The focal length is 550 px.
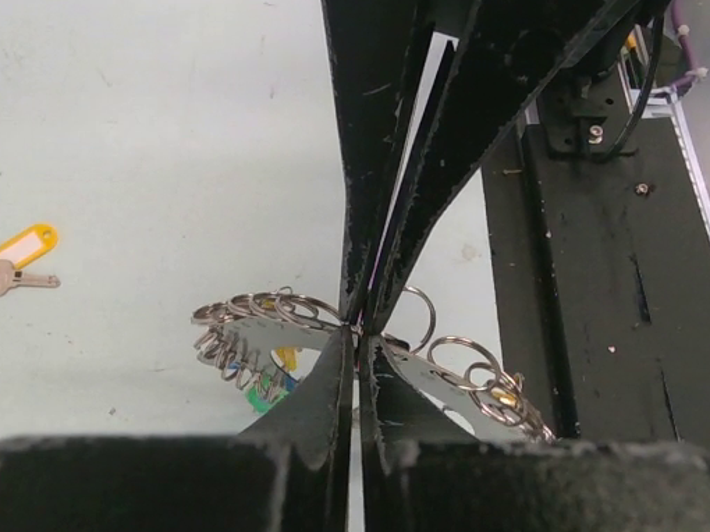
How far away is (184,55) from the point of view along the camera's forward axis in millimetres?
467

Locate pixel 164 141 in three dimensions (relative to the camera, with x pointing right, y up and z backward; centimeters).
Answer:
(-15.0, 9.8, -43.1)

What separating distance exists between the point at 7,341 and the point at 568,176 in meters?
0.416

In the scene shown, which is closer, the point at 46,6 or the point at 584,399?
the point at 584,399

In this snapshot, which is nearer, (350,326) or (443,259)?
(350,326)

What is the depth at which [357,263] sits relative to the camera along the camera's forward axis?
0.424ft

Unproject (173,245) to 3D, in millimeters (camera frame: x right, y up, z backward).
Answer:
(-131, 14, -393)

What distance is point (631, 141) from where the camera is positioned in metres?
0.419

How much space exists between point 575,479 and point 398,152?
8.5 centimetres

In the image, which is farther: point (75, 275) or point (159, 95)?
point (159, 95)

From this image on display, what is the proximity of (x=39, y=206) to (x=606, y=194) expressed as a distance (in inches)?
16.69

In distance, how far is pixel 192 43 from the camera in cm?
47.2

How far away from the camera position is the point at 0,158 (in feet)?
1.389

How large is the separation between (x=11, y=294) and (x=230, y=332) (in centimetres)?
26.5

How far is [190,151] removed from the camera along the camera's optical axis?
0.426 meters

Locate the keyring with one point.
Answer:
[245, 302]

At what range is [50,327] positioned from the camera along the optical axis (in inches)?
14.45

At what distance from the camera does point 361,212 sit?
12.0 cm
